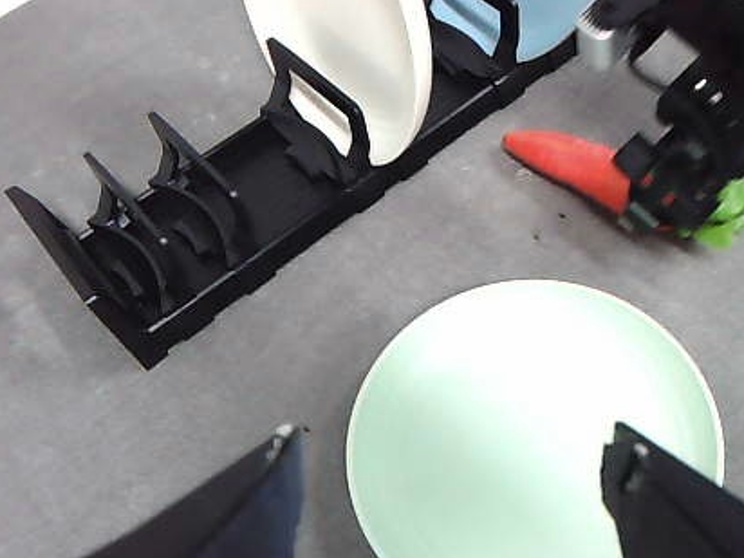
Question: Give me the depth of the carrot @ (571, 170).
Answer: It's roughly 550 millimetres from the lens.

Question: How far is it from the fingertips to the green plate @ (537, 454)?
Answer: About 336 millimetres straight-line.

Question: Side of the carrot @ (571, 170) with respect to the end effector: left or right?
Answer: Right for the carrot @ (571, 170).

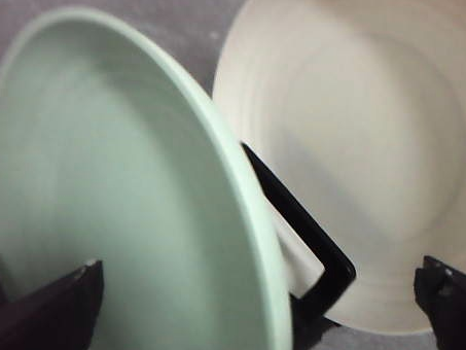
Question: Give me the depth of the green plate @ (122, 211).
Answer: It's roughly 202 millimetres from the lens.

Question: Side of the green plate @ (122, 211) with respect to the end effector: left or right?
Answer: Left for the green plate @ (122, 211).

